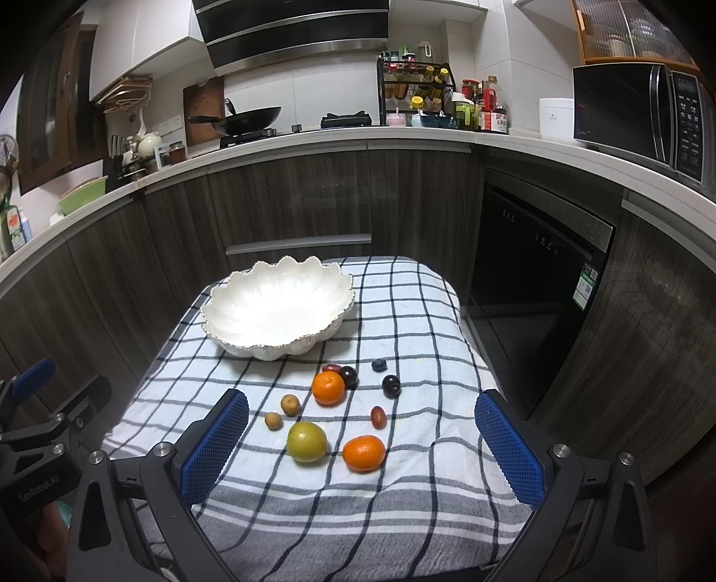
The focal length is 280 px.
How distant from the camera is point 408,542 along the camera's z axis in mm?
181

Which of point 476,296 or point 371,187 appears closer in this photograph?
point 371,187

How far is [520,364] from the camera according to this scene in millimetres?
677

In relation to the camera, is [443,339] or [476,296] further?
[476,296]

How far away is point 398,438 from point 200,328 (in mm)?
433

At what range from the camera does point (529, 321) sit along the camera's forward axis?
2.063ft

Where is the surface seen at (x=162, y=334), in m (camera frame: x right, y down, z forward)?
(-0.919, 0.117, 1.026)

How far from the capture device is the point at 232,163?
0.79 meters

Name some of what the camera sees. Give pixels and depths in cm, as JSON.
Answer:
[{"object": "red oval grape", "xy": [378, 417], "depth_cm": 31.4}, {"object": "yellow-green round apple-like fruit", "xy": [307, 441], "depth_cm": 26.3}]

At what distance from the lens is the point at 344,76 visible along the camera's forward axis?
39.64 inches

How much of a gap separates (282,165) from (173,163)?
2.938 feet

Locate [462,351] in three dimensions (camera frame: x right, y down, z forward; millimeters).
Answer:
(156, 66, 405)

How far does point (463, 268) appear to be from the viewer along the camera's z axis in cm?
103.6

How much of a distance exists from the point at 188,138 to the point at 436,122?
1323 mm

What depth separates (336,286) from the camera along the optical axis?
0.53 metres

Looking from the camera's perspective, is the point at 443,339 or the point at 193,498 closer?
the point at 193,498

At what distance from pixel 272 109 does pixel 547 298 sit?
1.18m

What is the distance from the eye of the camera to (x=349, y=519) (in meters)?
0.22
